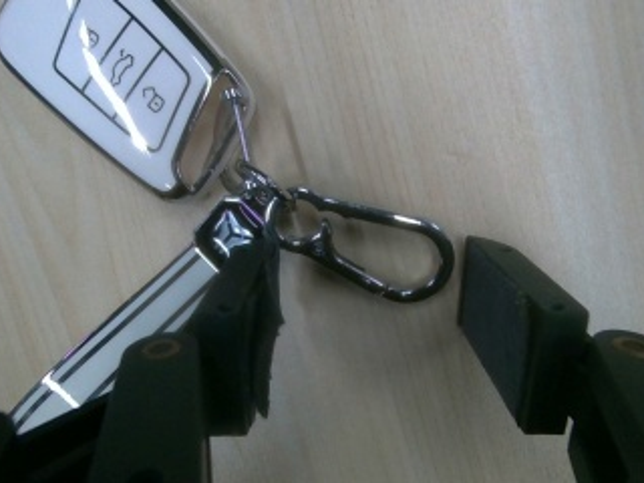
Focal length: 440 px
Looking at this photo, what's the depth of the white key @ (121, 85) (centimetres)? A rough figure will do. 10 centimetres.
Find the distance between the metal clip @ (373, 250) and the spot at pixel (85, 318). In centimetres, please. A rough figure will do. 9 centimetres.
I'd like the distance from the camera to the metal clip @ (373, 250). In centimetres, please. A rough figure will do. 11 centimetres.
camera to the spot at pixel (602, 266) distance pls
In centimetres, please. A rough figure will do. 10 centimetres.
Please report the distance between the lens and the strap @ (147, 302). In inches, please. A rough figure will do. 4 inches.
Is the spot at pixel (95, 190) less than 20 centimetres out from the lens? Yep.
